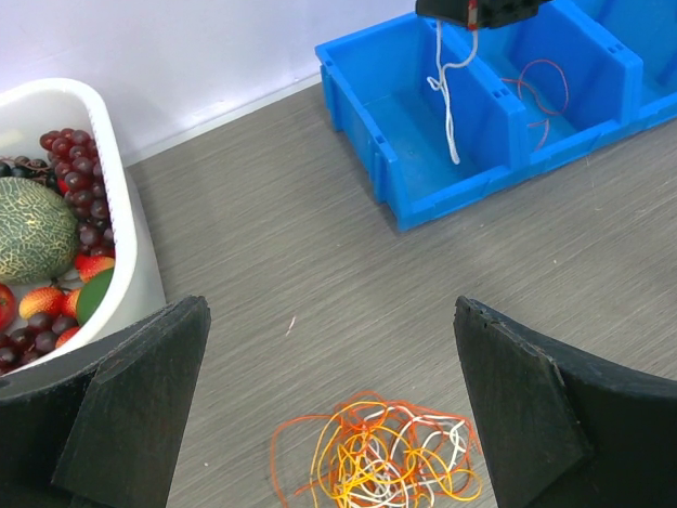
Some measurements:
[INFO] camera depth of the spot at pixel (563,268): 47.8 cm
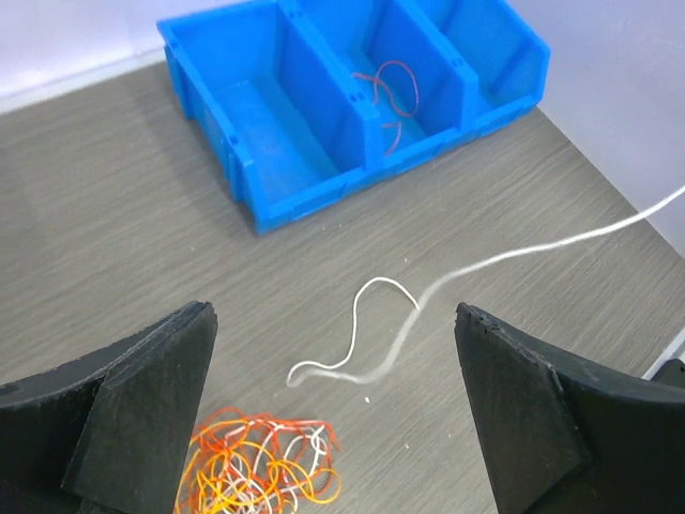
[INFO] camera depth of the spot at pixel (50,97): 50.7 cm
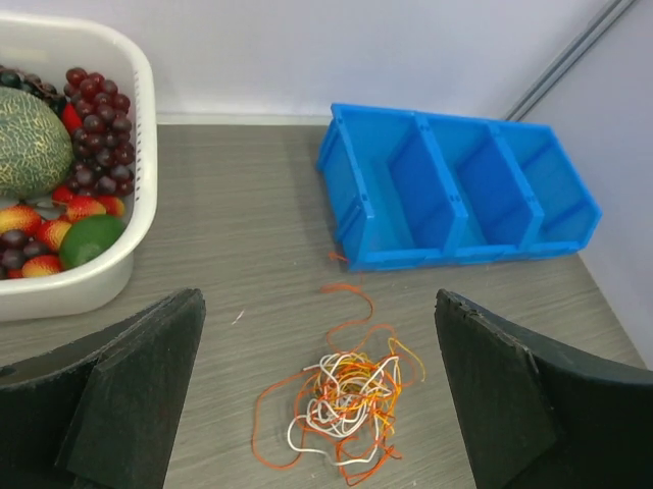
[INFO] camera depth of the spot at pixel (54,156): 43.5 cm
